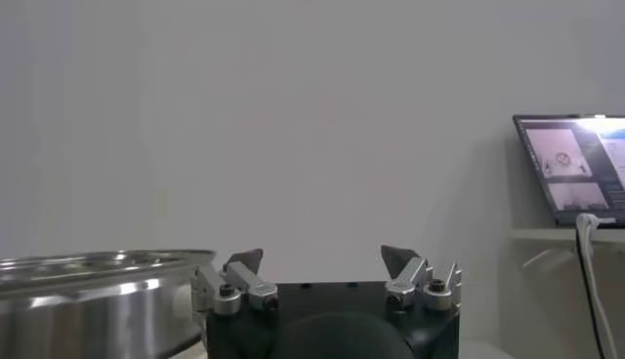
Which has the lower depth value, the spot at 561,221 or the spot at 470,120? spot at 561,221
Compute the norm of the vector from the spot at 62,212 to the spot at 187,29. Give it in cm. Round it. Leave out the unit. 45
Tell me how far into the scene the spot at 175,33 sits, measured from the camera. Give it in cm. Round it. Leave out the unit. 68
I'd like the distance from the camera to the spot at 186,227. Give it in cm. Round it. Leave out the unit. 64
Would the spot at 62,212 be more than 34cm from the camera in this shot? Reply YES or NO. YES
